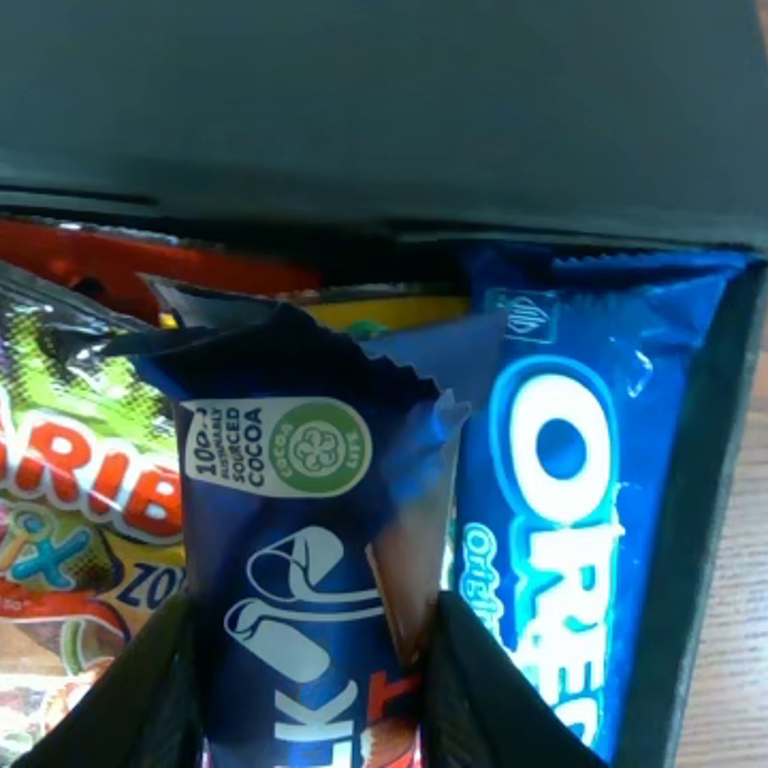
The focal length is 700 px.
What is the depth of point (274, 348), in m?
0.07
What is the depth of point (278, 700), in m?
0.07
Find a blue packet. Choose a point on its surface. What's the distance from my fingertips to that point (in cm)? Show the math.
Where the fingertips would meet: at (298, 630), depth: about 9.5 cm
Blue packet: at (316, 427), depth: about 6.9 cm
Ahead = object depth - fingertip depth = 6.9 - 9.5 = -2.6 cm
Right of the fingertips: about 0.2 cm
Down from the fingertips: about -2.9 cm
Total distance = sqrt(ahead^2 + right^2 + down^2) = sqrt((-2.6)^2 + 0.2^2 + (-2.9)^2) = 3.9 cm
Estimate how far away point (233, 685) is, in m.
0.08
